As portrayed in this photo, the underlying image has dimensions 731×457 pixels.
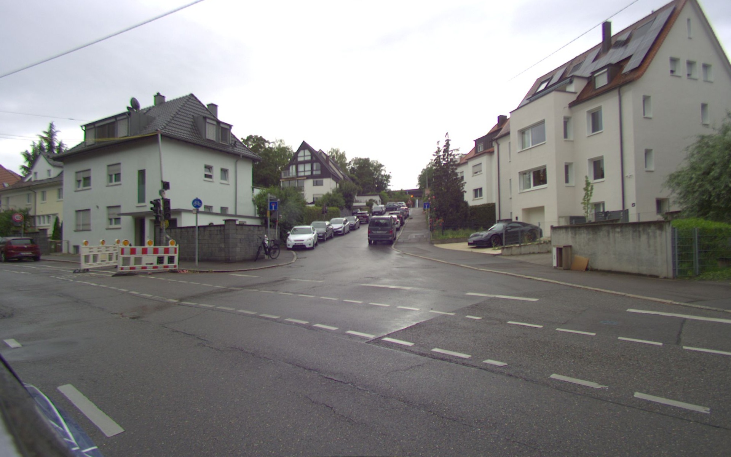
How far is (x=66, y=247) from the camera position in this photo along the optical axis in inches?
1176

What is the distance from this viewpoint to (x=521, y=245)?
19935mm

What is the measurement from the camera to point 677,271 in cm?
1012

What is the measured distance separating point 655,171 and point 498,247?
10.2 metres

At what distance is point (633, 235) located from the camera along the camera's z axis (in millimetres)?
11093

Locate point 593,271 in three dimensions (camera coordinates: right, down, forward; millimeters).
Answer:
(7551, 1401, 12263)

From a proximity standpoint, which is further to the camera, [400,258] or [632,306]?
[400,258]

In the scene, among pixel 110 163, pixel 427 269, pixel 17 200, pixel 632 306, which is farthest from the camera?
pixel 17 200

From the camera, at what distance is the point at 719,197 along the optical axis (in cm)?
1203

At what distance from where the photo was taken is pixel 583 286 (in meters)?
8.94

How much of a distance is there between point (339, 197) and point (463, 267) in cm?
3615

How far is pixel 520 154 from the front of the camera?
2814cm

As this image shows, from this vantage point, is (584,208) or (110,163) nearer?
(584,208)

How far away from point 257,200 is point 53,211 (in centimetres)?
3130

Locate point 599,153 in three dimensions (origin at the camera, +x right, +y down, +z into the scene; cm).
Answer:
(1477, -441, 2338)

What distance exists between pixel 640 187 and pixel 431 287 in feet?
60.9

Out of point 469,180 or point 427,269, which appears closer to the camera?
point 427,269

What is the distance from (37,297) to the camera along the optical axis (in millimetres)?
9615

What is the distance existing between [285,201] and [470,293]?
2163 centimetres

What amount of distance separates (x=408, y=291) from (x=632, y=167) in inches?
757

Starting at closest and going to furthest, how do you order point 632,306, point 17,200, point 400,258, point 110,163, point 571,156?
point 632,306, point 400,258, point 571,156, point 110,163, point 17,200

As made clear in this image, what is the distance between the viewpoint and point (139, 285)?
11.5 metres

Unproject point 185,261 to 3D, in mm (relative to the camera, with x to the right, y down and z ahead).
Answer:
(-8823, 1665, 19193)
